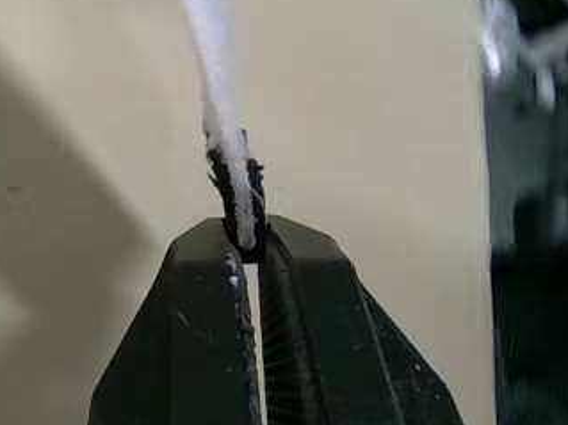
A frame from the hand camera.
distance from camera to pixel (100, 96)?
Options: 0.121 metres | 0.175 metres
0.121 metres
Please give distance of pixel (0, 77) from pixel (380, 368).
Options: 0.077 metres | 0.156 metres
0.077 metres
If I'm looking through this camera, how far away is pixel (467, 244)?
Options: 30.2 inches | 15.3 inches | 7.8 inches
7.8 inches
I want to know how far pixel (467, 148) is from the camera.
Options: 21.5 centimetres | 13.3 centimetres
21.5 centimetres
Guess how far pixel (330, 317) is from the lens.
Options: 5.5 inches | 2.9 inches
2.9 inches
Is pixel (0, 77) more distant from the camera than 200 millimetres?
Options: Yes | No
No
